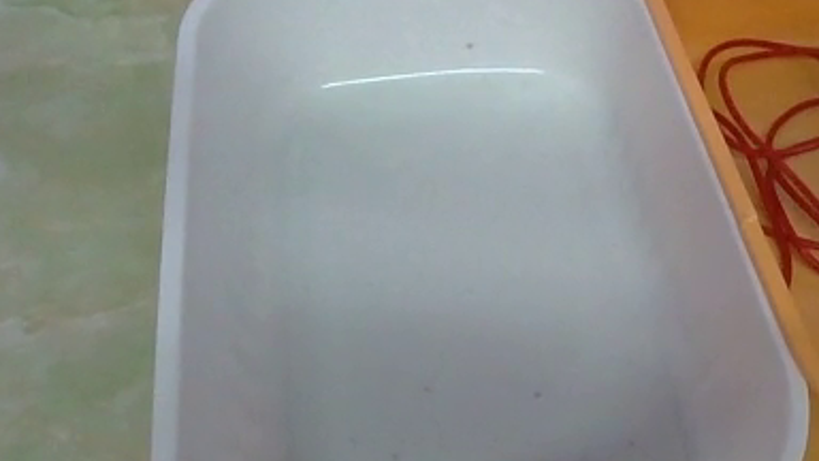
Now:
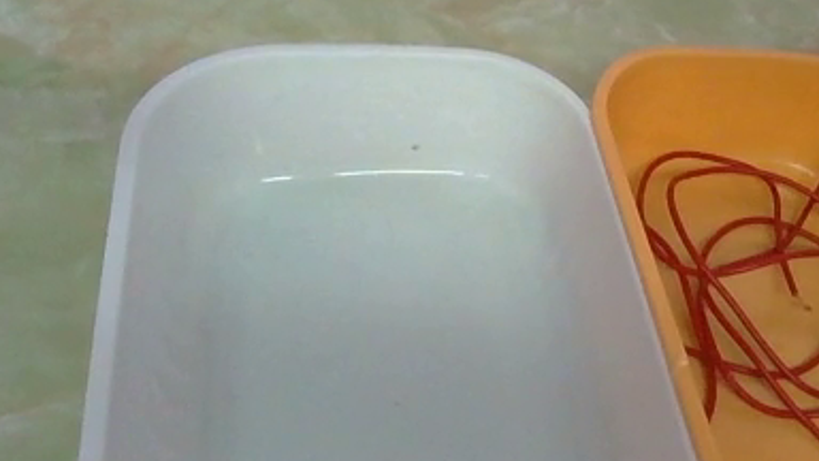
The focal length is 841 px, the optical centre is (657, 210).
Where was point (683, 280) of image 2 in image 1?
[752, 162]
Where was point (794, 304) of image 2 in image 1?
out of view
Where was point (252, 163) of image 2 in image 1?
[311, 68]
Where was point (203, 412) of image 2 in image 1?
[281, 304]
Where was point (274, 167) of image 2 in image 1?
[332, 72]
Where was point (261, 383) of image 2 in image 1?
[334, 275]
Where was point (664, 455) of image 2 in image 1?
[738, 315]
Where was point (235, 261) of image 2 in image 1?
[302, 164]
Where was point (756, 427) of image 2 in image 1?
out of view
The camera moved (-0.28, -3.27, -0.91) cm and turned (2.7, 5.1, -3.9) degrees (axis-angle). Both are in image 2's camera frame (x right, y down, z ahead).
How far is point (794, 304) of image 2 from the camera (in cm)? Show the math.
Match in image 1: out of view, so can't triangulate
Estimated depth: about 37.9 cm
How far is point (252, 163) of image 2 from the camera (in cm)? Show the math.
Match in image 1: (311, 68)
Lens distortion: small
Corrected for the turn = (311, 68) rotated by (-2.7, -5.1, 3.9) degrees = (233, 77)
Parallax in y = 77 - 163 = -86 px
Pixels from centre = 77 - 210 = -133 px
Depth = (focal length * move down - pixels from centre * move ahead) / parallax = (841 * (-3.27) - (-133) * (-0.91)) / (-86) = (-2750.07 - 121.03) / (-86) = -2871.1 / (-86) = 33.4 cm
